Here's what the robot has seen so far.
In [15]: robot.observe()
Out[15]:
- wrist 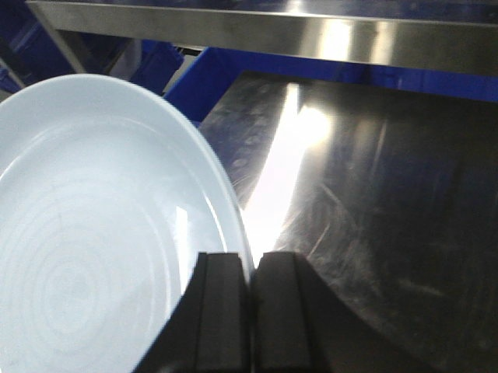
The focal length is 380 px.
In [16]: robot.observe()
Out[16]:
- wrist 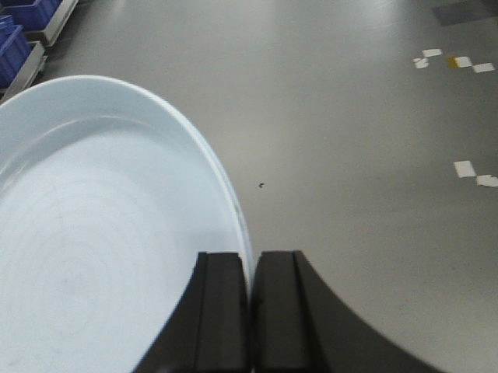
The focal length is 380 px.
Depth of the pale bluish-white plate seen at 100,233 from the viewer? 6.5 inches
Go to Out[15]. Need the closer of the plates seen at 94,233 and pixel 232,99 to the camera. the plates seen at 94,233
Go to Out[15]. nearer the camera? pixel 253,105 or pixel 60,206 pixel 60,206
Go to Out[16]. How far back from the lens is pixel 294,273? 4.0 inches
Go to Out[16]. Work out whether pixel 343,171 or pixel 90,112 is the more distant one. pixel 343,171
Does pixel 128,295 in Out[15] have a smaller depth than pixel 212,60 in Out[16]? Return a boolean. true
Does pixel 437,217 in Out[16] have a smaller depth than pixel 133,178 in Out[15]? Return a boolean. false
